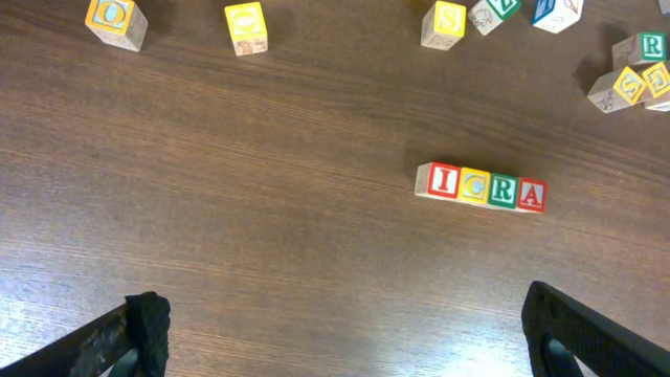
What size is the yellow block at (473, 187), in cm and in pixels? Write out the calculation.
Real size ≈ 3.0 cm
Edges: (471, 202), (477, 170)
Apparent size = √((477 − 471)² + (202 − 170)²) = 33 px
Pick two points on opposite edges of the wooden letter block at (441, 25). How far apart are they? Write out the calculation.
Real size ≈ 3.9 cm
Edges: (423, 22), (464, 29)
Apparent size = √((464 − 423)² + (29 − 22)²) = 42 px
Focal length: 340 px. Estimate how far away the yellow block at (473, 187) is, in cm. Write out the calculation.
Distance from the camera = focal length × real size ÷ apparent size = 340 × 3.0 ÷ 33 = 30.9 cm
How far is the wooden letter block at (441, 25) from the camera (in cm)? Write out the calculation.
Distance from the camera = focal length × real size ÷ apparent size = 340 × 3.9 ÷ 42 = 31.6 cm
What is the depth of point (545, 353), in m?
0.08
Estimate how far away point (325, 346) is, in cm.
31.4
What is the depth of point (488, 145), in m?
0.35
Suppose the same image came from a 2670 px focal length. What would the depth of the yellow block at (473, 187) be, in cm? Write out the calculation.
Distance from the camera = focal length × real size ÷ apparent size = 2670 × 3.0 ÷ 33 = 242.7 cm
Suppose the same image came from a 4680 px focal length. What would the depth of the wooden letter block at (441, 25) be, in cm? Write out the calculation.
Distance from the camera = focal length × real size ÷ apparent size = 4680 × 3.9 ÷ 42 = 434.6 cm
